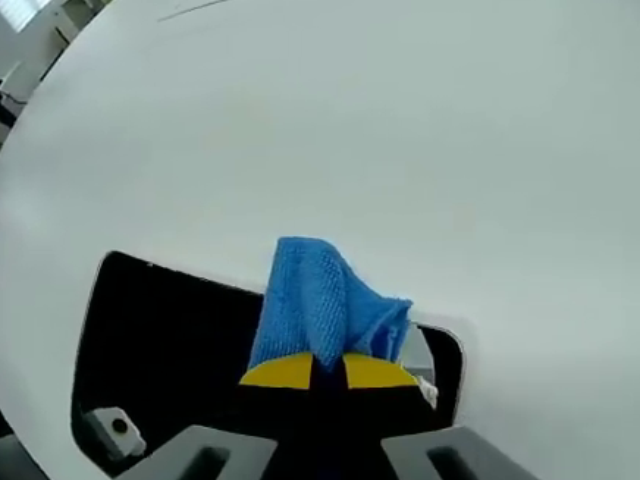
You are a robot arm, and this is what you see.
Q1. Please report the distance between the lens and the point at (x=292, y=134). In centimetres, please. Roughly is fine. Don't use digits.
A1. nineteen centimetres

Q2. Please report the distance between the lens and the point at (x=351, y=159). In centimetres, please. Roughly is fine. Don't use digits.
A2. eighteen centimetres

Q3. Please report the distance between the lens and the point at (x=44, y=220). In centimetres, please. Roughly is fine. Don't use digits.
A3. twenty-three centimetres

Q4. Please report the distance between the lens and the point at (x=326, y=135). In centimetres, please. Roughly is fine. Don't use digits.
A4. nineteen centimetres

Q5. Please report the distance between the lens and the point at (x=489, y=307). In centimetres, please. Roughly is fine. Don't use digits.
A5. thirteen centimetres

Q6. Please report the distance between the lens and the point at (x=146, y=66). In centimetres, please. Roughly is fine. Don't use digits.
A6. twenty-eight centimetres

